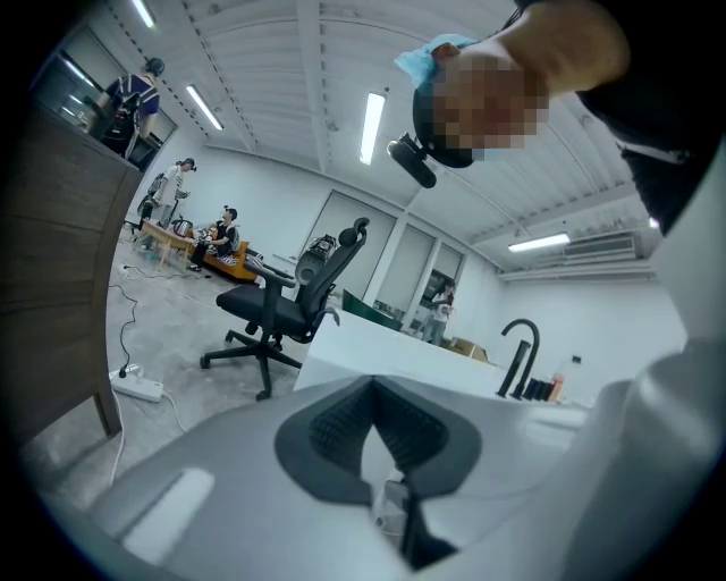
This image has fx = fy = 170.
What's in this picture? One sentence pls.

A fisheye view over a gripper with dark pads in a white-walled workshop, with a black office chair, a sink-style faucet on a white counter, a person leaning in overhead and several others in the background.

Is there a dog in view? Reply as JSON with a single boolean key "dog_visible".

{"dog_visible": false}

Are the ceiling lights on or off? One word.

On

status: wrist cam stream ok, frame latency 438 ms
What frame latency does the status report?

438 ms

Estimate how far from the lens the surface at (x=431, y=190) is. In feet, please. Number only.

8.5

Next: the surface at (x=511, y=285) or the black faucet located at (x=518, y=354), which is closer to the camera?

black faucet located at (x=518, y=354)

